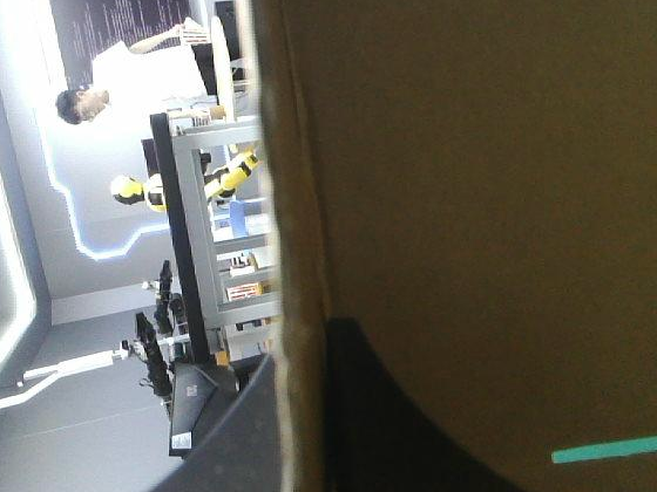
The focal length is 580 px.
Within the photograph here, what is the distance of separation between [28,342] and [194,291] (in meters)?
3.22

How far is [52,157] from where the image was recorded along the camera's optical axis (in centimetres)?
418.1

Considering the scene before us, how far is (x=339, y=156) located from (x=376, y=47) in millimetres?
26

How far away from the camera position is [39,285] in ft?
14.46

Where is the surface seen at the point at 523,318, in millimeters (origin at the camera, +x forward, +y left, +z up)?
(139, -46, -17)

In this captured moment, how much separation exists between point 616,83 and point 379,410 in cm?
9.9

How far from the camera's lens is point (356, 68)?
0.425ft

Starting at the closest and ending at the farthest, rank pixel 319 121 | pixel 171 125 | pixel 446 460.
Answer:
pixel 446 460, pixel 319 121, pixel 171 125

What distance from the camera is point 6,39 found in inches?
153.98

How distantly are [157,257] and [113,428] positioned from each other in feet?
4.73

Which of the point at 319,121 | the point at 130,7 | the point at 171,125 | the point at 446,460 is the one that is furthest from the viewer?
the point at 130,7

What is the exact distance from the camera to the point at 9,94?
13.226 feet

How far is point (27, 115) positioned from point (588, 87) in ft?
15.12

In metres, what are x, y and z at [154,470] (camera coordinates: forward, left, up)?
(3.071, 0.898, -1.155)

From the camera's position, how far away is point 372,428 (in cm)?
7.9

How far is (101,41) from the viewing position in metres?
3.84

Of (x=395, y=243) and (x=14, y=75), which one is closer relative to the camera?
(x=395, y=243)

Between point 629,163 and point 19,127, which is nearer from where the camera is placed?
point 629,163

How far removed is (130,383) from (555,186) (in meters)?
3.96

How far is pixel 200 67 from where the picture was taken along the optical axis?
3.26 metres

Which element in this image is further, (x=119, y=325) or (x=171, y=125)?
(x=119, y=325)

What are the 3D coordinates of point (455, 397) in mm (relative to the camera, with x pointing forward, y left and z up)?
(141, -30, -36)

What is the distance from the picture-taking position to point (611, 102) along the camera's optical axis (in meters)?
0.13
